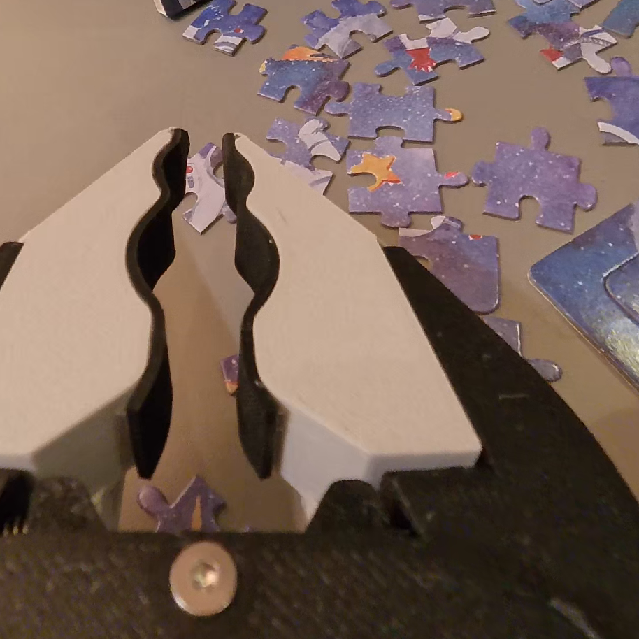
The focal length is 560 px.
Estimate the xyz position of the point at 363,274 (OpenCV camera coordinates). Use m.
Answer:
(0.006, -0.008, 0.093)

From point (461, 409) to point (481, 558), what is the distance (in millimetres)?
18

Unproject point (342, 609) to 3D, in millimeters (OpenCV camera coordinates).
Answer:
(1, 24, 56)

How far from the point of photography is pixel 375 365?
0.265 ft

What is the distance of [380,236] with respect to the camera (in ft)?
0.656

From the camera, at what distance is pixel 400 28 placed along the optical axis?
9.15 inches

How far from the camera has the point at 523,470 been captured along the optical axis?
74 mm

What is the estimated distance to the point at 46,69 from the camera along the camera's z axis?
0.737 feet

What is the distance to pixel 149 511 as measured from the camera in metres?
0.171

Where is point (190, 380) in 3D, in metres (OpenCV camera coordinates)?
(-0.042, 0.018, 0.183)

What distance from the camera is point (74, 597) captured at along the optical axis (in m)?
0.052

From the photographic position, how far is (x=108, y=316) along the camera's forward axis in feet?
0.261

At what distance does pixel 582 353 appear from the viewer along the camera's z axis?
7.42 inches
